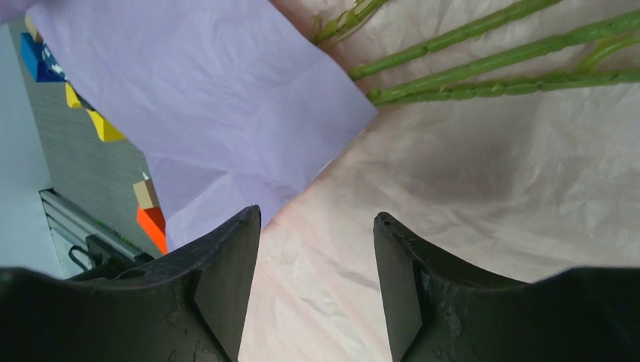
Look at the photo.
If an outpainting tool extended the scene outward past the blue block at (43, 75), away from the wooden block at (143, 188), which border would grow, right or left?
left
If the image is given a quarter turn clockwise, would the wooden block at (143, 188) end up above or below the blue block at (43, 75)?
below
